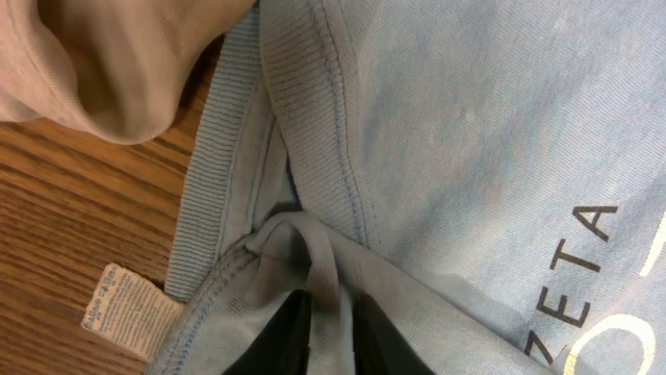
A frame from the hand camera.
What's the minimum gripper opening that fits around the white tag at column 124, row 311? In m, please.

About 0.027 m.

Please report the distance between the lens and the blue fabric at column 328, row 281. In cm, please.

About 9.5 cm.

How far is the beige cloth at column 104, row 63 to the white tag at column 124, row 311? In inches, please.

About 3.1 in.

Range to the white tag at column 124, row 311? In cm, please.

About 11.2 cm.

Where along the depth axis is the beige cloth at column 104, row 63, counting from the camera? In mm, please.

About 83 mm.

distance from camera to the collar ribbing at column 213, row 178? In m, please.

About 0.102 m.

